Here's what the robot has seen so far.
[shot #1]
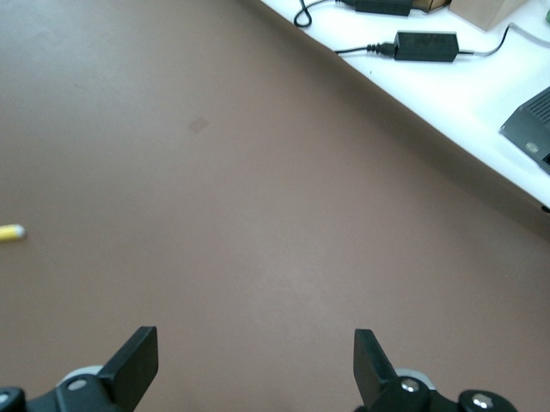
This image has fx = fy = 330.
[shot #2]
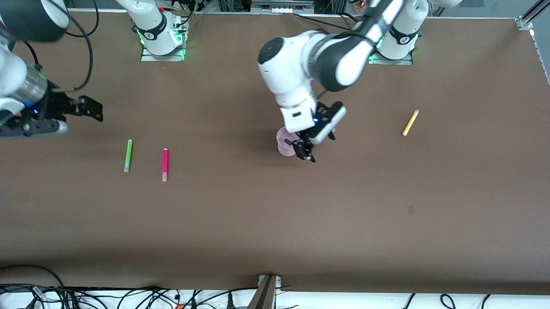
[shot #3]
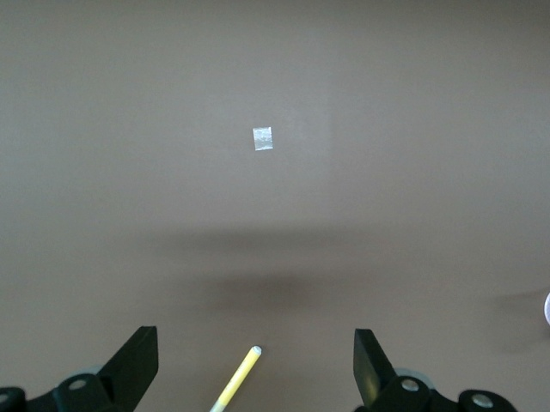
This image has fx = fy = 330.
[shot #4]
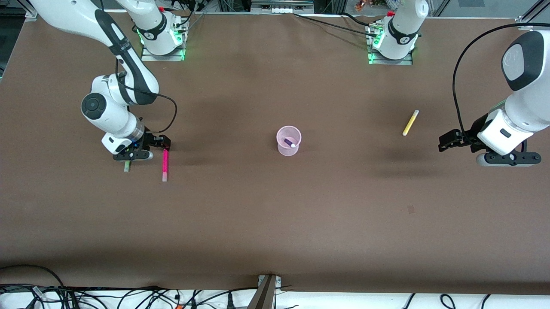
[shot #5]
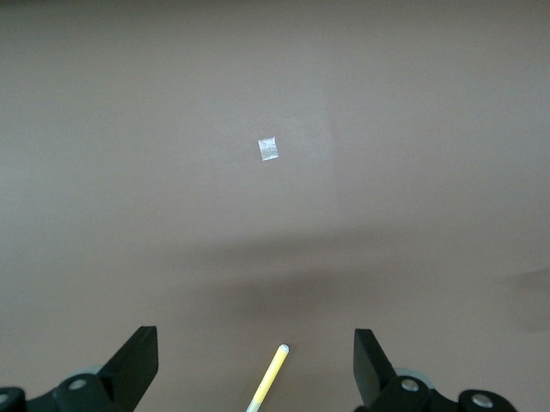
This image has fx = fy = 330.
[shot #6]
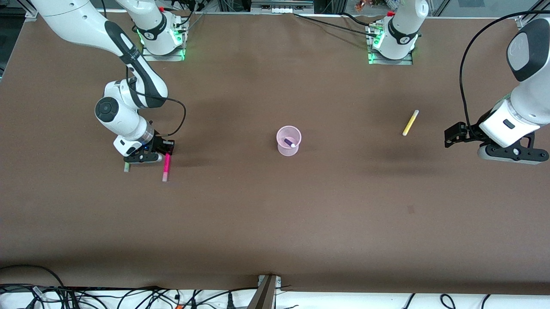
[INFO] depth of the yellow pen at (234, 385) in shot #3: 47.6 cm
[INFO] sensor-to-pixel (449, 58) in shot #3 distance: 44.6 cm
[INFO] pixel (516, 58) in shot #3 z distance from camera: 44.8 cm
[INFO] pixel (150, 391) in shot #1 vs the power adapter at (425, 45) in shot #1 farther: the power adapter at (425, 45) in shot #1
